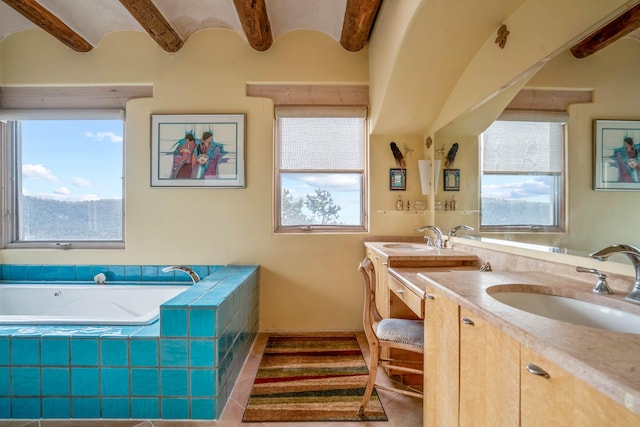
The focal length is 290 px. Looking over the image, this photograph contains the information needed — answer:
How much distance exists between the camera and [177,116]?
2.71 metres

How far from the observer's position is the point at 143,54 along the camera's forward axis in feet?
9.01

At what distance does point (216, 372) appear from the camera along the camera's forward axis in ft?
5.26

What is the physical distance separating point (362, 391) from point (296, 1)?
2.96m

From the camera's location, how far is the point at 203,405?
1.59m

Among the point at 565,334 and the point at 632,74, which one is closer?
the point at 565,334

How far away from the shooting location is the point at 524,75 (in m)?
1.53

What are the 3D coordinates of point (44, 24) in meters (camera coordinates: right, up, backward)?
(-2.24, 1.54, -2.37)

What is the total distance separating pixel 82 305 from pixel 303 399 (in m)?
2.10

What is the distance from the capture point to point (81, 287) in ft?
8.39

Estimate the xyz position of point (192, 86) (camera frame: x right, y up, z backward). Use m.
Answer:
(-1.20, 1.20, -2.75)

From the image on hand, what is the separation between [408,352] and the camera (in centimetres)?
192

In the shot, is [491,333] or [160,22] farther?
[160,22]

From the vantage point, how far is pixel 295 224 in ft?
9.33

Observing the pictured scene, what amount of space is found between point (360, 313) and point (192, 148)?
2210 millimetres

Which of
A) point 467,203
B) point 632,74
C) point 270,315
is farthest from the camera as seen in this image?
point 270,315

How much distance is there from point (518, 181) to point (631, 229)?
624 mm

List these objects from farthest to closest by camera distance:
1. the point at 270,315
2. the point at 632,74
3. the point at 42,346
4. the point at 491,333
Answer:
the point at 270,315 > the point at 42,346 > the point at 632,74 > the point at 491,333

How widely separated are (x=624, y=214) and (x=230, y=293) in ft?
6.34

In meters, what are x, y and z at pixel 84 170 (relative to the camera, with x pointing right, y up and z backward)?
(-2.31, 0.42, -2.86)

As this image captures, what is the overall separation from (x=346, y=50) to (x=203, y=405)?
2971 mm

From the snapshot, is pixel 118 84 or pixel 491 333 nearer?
pixel 491 333

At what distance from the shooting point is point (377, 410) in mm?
1690
